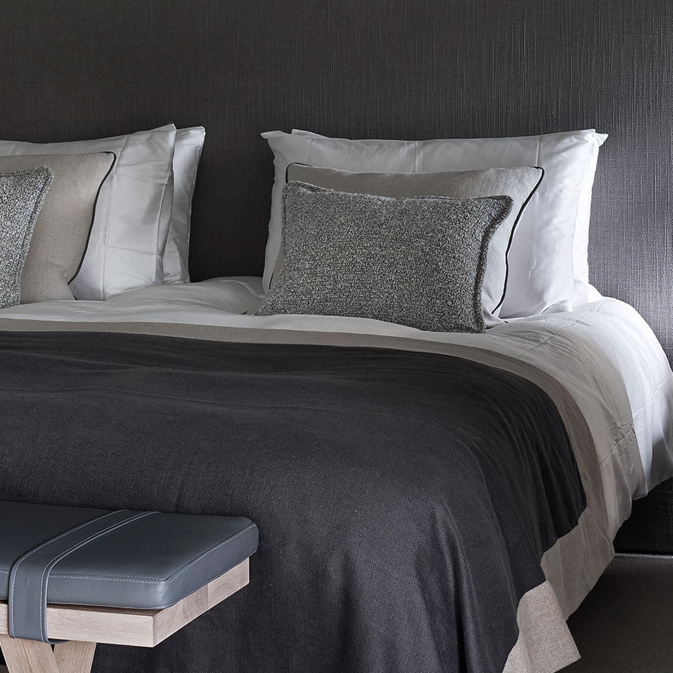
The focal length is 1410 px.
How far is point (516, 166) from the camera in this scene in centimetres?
339

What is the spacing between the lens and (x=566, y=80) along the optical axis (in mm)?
3632

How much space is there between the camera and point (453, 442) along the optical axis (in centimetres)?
198

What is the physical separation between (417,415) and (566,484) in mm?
531

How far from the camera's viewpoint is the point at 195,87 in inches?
151

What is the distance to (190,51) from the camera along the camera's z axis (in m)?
3.84

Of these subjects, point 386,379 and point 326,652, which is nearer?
point 326,652

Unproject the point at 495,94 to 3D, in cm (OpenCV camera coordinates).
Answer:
(41, -63, 367)

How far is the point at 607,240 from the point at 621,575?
839 mm

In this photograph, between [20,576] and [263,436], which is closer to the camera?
[20,576]

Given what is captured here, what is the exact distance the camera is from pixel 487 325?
2.99m

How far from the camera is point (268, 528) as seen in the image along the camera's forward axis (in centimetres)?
183

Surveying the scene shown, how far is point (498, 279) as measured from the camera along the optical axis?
3.22 meters

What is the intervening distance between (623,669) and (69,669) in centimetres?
138

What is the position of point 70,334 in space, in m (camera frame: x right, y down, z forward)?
(-0.53, 0.00, 2.78)

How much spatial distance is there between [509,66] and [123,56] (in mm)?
1069

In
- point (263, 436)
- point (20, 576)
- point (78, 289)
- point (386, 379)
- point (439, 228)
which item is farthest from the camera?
point (78, 289)

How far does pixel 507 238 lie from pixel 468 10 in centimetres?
77

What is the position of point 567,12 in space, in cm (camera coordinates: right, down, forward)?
(59, -83, 361)

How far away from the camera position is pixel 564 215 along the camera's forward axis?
11.1ft

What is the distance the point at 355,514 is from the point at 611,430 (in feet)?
3.90

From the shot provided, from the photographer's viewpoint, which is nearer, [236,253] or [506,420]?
[506,420]

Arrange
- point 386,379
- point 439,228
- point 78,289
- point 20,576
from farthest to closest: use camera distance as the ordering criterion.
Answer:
point 78,289 > point 439,228 > point 386,379 > point 20,576
